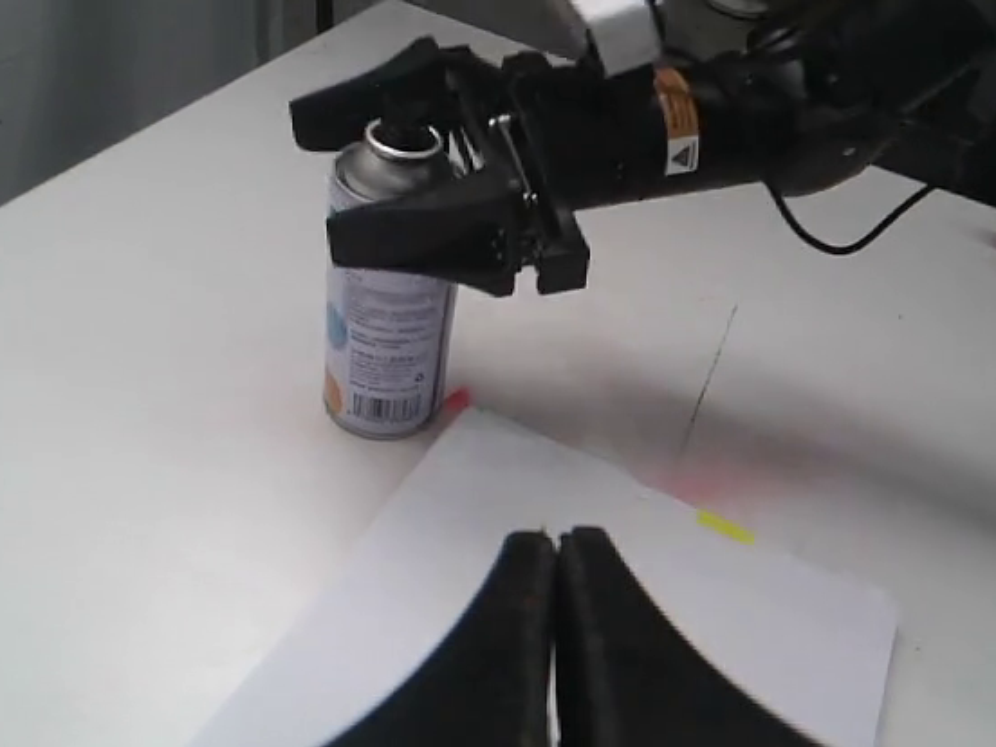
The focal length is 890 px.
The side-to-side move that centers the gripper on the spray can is 2.8 inches to the left.
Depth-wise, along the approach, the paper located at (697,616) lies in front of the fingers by 9.4 inches.
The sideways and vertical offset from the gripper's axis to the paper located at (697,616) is 2.6 inches to the right and 6.4 inches down.
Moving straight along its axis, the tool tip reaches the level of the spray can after 11.0 inches.
